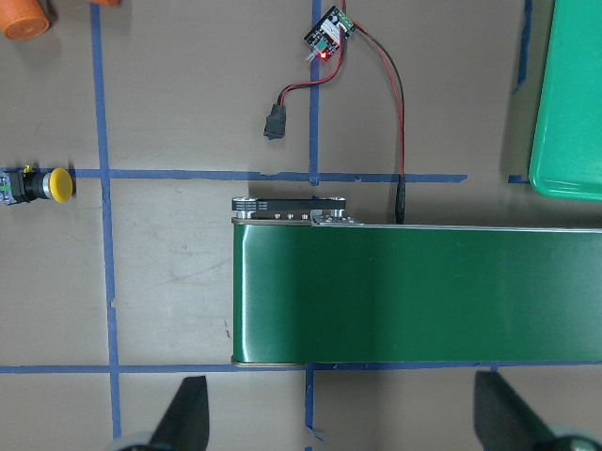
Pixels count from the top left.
How about the yellow button @ 61,182, does it exceed 5 centimetres across? Return JSON.
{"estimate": false}

Check the length of the yellow button @ 61,182. Measure in centimeters. Return JSON.
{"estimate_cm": 3.7}

Report the depth value at the yellow button @ 61,182. Measure in centimeters. Return JSON.
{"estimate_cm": 47.2}

